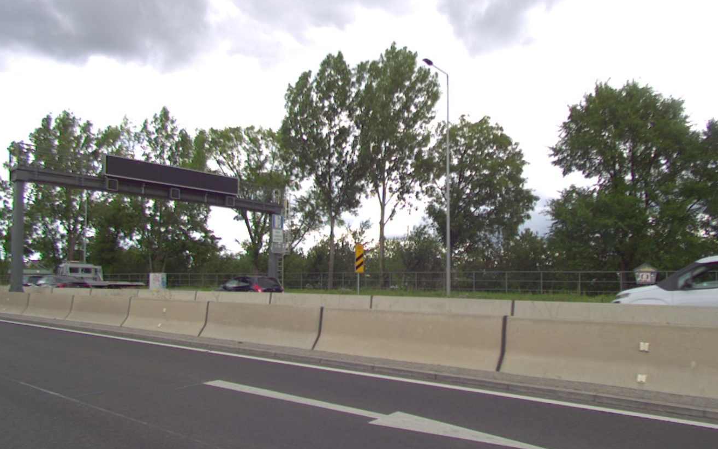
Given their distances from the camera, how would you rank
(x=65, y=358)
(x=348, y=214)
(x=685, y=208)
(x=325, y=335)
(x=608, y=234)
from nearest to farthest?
(x=325, y=335), (x=65, y=358), (x=685, y=208), (x=608, y=234), (x=348, y=214)

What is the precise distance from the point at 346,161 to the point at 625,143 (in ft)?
65.8

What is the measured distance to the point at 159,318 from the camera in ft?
42.5

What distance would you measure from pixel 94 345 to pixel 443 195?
25.0 m

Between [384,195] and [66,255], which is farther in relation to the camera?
[66,255]

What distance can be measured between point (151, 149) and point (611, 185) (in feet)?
144

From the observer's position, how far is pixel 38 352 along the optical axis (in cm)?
1074

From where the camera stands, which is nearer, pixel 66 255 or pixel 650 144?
pixel 650 144

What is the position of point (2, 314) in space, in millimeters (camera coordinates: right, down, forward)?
(-12636, 3129, 19716)

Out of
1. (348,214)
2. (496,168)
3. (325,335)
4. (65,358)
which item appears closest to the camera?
(325,335)

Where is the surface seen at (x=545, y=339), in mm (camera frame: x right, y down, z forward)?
(2380, 1413, 6760)

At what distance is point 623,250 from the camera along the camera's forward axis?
1051 inches

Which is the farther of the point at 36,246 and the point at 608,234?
the point at 36,246

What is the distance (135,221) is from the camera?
54011mm

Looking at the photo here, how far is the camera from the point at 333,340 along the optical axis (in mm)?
9138

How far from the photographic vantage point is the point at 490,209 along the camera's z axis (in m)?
35.6

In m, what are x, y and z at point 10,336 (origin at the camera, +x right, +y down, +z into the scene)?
(-8.65, 2.72, 13.74)

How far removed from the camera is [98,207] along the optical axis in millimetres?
65522

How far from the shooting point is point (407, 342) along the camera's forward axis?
8139 mm

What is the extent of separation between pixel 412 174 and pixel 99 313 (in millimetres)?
24024

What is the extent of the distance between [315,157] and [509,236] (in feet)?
46.3

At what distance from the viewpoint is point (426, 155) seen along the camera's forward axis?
38.4 meters

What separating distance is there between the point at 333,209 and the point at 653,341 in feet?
115
